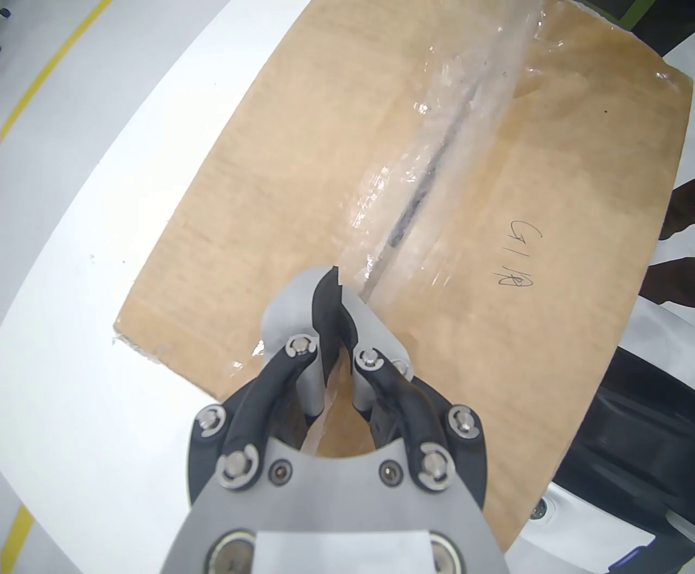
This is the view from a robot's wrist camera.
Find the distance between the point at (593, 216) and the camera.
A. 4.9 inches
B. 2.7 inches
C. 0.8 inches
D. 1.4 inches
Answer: A. 4.9 inches
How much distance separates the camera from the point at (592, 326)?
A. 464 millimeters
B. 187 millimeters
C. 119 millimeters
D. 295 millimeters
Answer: C. 119 millimeters
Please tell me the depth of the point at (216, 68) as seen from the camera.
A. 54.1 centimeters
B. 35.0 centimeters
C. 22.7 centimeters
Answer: B. 35.0 centimeters
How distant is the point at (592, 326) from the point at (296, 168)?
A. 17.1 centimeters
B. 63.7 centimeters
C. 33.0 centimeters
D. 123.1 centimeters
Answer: A. 17.1 centimeters
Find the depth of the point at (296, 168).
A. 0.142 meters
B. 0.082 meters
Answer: A. 0.142 meters
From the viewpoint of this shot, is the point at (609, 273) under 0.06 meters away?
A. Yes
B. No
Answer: B. No
